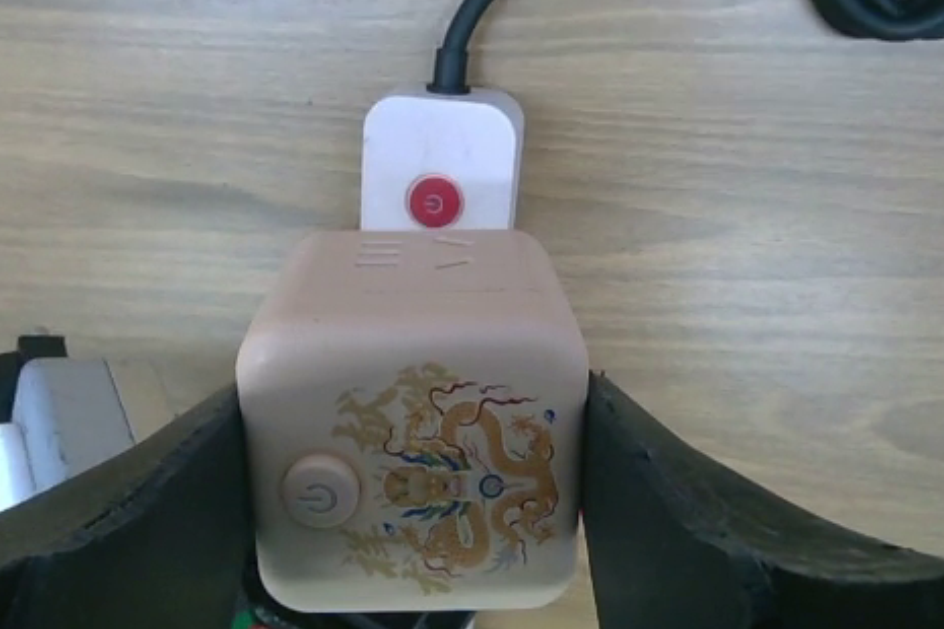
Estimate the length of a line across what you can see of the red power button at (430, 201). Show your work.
Actual size ≈ 1.5 cm
Endpoints: (409, 201), (461, 201)
Size in pixels = 461 - 409 = 52 px
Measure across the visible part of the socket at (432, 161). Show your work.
Actual size ≈ 4.5 cm
Endpoints: (362, 161), (518, 161)
Size in pixels = 518 - 362 = 156 px
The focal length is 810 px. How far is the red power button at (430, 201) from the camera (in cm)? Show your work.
Depth = focal length · actual size / size in pixels = 810 · 1.5 / 52 = 23.4 cm
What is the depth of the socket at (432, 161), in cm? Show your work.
Depth = focal length · actual size / size in pixels = 810 · 4.5 / 156 = 23.4 cm
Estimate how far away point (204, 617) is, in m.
0.112
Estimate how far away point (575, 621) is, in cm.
31.9
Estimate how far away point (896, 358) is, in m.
0.260
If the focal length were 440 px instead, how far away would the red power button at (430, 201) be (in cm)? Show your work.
Depth = focal length · actual size / size in pixels = 440 · 1.5 / 52 = 12.7 cm
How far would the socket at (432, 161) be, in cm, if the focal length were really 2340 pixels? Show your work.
Depth = focal length · actual size / size in pixels = 2340 · 4.5 / 156 = 67.5 cm
